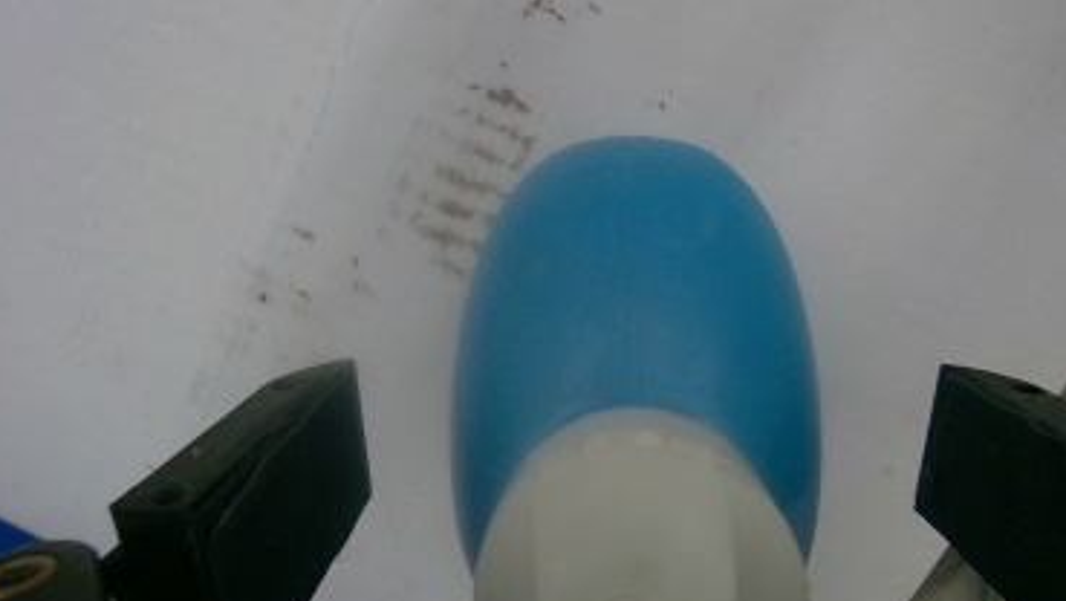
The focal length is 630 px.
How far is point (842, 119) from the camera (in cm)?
22.5
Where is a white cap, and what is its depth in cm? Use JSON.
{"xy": [642, 582], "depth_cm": 5.5}
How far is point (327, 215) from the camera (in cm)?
24.3
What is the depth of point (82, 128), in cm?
24.2
